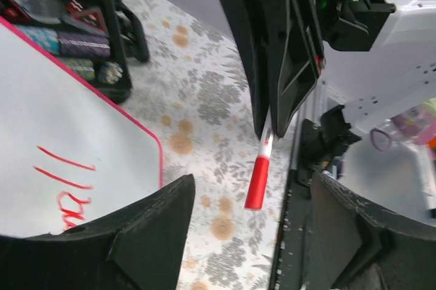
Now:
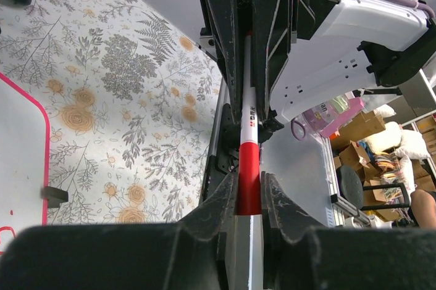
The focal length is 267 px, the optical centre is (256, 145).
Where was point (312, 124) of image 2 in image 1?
[404, 132]
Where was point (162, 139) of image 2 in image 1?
[246, 156]
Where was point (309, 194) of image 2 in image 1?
[401, 207]
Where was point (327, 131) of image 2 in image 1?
[424, 137]
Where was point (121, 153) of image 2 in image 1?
[213, 170]
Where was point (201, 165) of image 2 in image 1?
[282, 178]
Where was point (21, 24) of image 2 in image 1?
[144, 78]
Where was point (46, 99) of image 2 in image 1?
[160, 131]
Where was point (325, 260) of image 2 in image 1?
on the gripper
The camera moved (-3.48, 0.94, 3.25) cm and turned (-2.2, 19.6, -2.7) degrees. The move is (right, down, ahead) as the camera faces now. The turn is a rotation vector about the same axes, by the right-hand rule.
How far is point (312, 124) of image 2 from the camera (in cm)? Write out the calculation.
Match in image 1: (404, 132)
Lens distortion: small
Without the rotation = (404, 132) rotated by (2.2, -19.6, 2.7) degrees = (301, 128)
Parallax in x = 301 - 312 = -11 px
Pixels from centre = 301 - 256 = 45 px
Depth = (focal length · move right - pixels from centre · move ahead) / parallax = (267 · (-3.48) - 45 · 3.25) / (-11) = (-929.16 - 146.25) / (-11) = -1075.41 / (-11) = 97.8 cm
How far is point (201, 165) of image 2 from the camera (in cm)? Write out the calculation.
Match in image 1: (282, 178)
Lens distortion: small
Without the rotation = (282, 178) rotated by (2.2, -19.6, 2.7) degrees = (188, 167)
Parallax in x = 188 - 201 = -13 px
Pixels from centre = 188 - 256 = -68 px
Depth = (focal length · move right - pixels from centre · move ahead) / parallax = (267 · (-3.48) - (-68) · 3.25) / (-13) = (-929.16 - (-221)) / (-13) = -708.16 / (-13) = 54.5 cm
